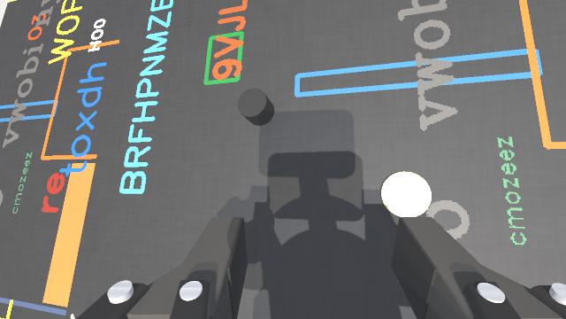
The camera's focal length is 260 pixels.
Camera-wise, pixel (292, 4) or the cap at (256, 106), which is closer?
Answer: cap at (256, 106)
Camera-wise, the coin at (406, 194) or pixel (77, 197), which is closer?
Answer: coin at (406, 194)
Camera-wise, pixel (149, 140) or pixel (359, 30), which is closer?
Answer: pixel (359, 30)
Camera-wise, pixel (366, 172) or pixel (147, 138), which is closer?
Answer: pixel (366, 172)
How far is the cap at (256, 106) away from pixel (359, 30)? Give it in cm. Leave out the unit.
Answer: 8
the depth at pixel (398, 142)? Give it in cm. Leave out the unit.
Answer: 14
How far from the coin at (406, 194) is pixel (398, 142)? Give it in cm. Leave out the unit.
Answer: 3
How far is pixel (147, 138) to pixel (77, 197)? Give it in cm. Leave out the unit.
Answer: 7
